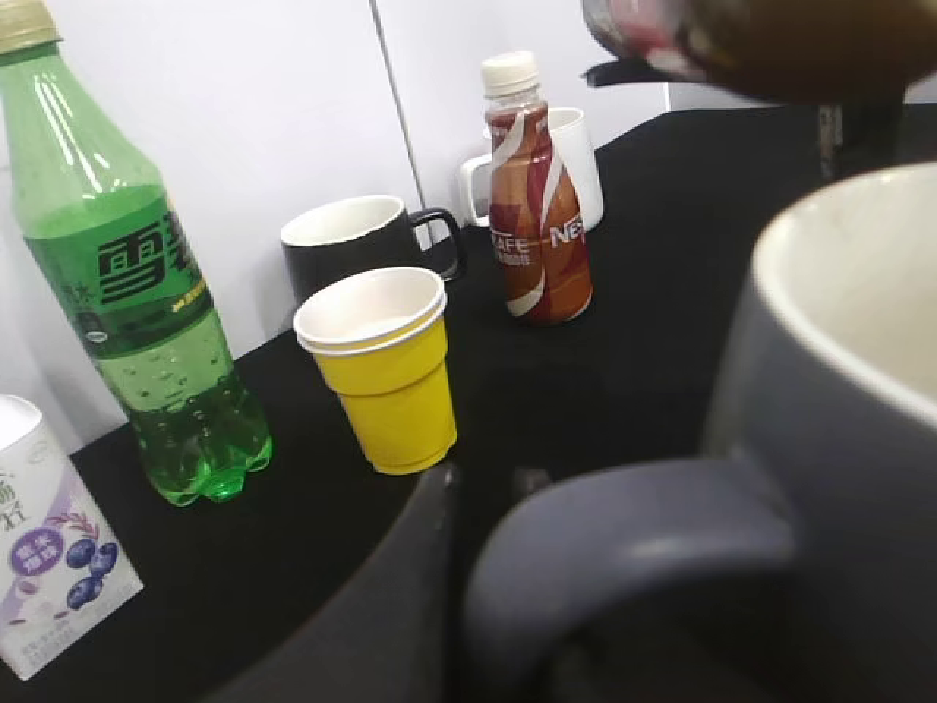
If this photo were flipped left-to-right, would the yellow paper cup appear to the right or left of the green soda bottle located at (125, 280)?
left
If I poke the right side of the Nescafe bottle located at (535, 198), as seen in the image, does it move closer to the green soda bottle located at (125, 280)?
yes
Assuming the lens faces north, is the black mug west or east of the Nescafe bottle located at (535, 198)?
west
